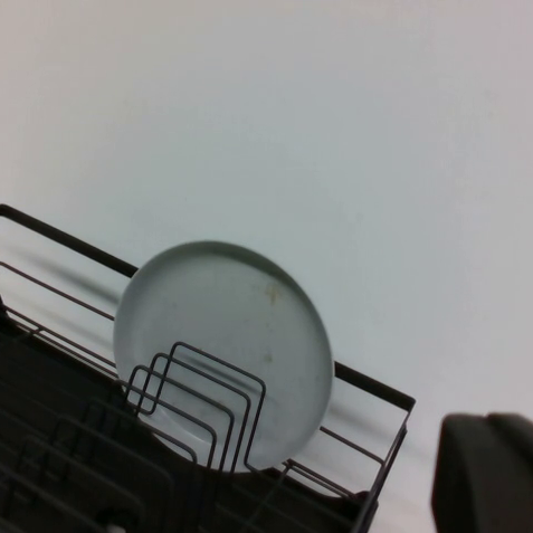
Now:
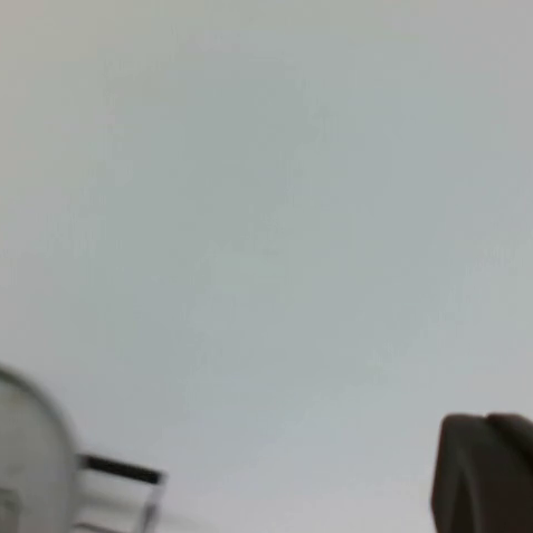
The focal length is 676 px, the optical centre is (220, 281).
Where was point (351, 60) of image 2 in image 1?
out of view
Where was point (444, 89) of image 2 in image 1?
out of view
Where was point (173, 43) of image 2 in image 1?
out of view
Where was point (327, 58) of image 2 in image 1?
out of view
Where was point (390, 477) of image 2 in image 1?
out of view
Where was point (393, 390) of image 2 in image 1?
out of view
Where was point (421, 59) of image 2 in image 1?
out of view
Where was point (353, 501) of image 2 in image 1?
out of view
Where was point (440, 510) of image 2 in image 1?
on the gripper
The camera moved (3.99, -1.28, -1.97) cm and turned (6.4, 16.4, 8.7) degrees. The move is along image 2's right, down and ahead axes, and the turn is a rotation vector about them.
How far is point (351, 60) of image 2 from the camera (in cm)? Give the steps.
Same point in image 1: out of view, so can't triangulate
Estimated depth ~ 47.5 cm
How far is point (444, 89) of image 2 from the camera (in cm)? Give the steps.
Same point in image 1: out of view, so can't triangulate
Estimated depth ~ 46.8 cm
